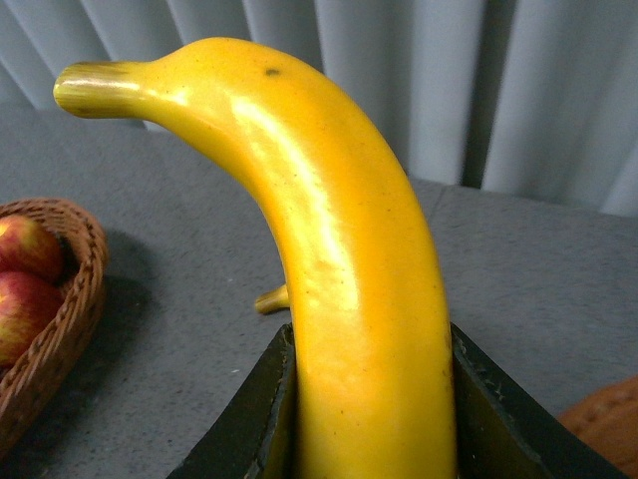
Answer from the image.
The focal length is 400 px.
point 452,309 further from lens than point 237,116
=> yep
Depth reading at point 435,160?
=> 0.427 meters
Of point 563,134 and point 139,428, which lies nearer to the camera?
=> point 139,428
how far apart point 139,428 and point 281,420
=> 0.271 meters
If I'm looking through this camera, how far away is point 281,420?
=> 0.070 meters
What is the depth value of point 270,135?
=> 0.086 meters
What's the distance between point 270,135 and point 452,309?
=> 0.267 meters
